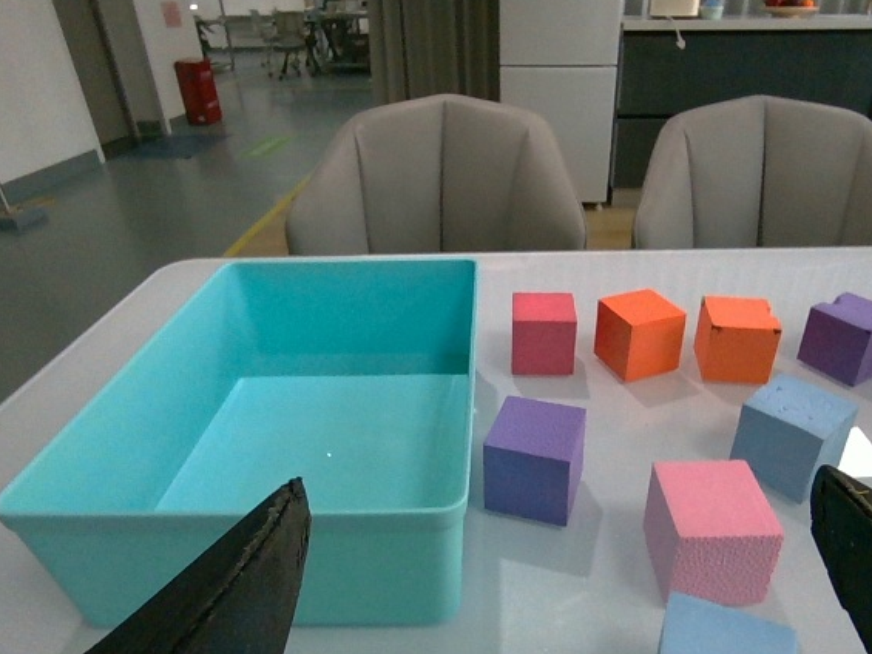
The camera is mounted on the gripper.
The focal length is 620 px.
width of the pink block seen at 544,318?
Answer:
approx. 0.057 m
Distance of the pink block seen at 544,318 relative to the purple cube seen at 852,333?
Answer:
approx. 0.274 m
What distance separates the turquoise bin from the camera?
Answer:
approx. 0.590 m
